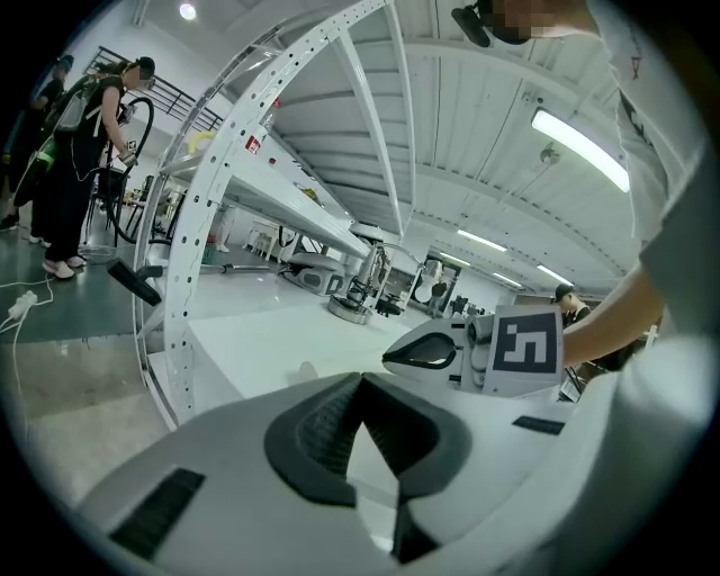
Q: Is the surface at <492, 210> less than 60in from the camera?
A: no
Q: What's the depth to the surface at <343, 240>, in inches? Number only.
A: 24.6
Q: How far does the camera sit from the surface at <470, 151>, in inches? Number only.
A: 64.5
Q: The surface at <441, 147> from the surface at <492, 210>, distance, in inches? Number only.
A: 66.7
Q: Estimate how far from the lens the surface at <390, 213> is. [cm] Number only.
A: 130.2
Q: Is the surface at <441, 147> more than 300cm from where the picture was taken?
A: no
